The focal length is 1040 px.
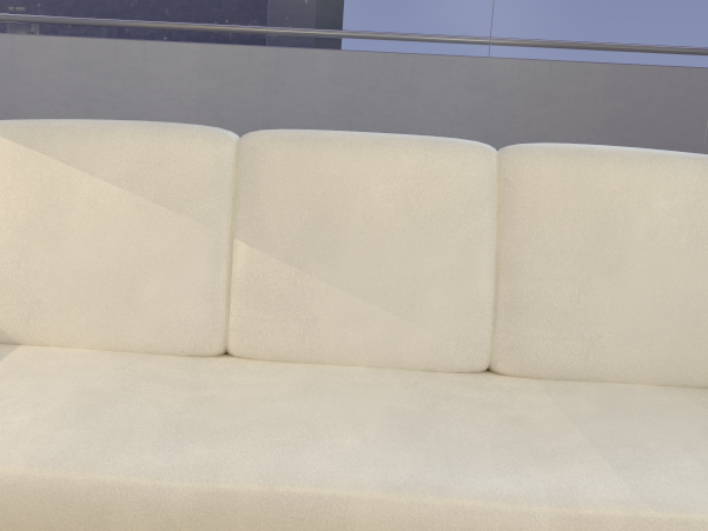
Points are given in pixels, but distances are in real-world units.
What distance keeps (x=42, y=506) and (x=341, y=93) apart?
3243mm

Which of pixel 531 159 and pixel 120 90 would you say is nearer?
pixel 531 159

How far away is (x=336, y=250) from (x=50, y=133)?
2.25 feet

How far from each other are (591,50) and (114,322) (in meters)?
3.11

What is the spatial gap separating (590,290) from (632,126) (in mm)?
2726

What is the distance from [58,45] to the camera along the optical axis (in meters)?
5.70

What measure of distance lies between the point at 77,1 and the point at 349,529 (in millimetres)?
8760

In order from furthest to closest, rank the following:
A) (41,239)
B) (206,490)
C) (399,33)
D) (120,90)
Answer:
1. (120,90)
2. (399,33)
3. (41,239)
4. (206,490)

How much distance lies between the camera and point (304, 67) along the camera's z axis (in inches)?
184

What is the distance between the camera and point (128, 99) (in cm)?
579

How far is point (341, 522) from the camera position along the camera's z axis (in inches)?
69.1

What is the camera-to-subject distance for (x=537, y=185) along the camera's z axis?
2294mm

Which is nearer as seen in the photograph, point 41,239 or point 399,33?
point 41,239

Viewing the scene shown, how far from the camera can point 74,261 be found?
2.22m

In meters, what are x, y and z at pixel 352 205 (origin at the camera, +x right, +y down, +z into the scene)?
(0.00, -0.13, 2.25)

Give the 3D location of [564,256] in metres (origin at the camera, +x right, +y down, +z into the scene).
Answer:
(0.45, -0.02, 2.27)

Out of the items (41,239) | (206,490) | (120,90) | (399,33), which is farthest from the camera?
(120,90)

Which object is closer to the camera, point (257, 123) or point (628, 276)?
point (628, 276)

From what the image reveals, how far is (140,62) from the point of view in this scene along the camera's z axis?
5.74 m

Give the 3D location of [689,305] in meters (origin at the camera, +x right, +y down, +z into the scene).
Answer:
(0.70, 0.08, 2.27)

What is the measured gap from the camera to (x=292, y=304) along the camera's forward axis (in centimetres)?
224

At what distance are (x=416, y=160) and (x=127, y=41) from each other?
383cm

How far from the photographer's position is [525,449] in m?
1.95
